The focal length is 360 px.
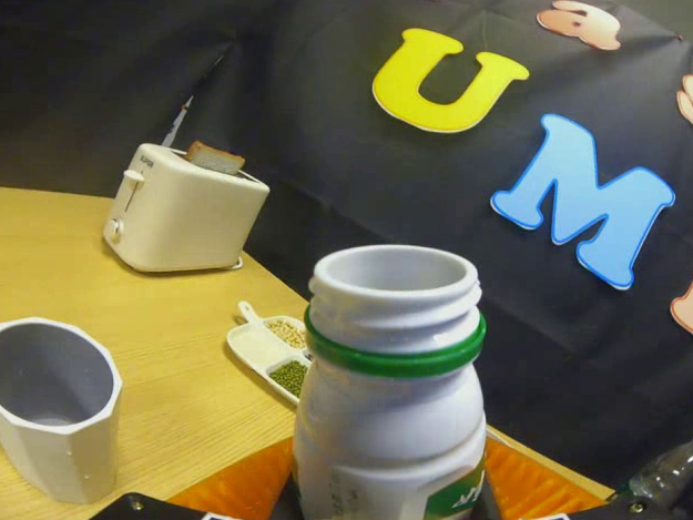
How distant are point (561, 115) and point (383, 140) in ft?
1.343

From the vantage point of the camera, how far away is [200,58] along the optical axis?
958 mm

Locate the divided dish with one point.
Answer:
(272,345)

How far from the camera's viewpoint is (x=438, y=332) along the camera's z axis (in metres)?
0.074

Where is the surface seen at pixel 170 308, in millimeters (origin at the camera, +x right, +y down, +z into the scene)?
(-236, 68, 439)

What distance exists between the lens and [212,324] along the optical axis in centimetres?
44.9

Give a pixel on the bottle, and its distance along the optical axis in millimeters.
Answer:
[390,422], 76 millimeters

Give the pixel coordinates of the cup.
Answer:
(47,408)

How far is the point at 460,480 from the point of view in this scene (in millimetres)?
78

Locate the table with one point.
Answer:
(8, 235)

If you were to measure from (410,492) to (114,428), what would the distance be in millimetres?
157

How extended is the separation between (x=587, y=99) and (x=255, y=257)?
0.914 metres

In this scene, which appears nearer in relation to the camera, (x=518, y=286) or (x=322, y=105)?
(x=518, y=286)

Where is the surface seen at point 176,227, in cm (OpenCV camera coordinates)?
(-26.4, -6.2, 52.0)

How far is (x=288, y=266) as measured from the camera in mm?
871

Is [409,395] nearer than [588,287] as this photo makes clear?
Yes

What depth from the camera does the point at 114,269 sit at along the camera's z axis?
1.550 feet

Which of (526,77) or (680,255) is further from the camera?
(526,77)

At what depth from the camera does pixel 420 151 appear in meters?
0.754

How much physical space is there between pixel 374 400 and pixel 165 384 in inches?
11.83

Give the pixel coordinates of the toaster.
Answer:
(182, 211)

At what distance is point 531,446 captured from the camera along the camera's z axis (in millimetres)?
619
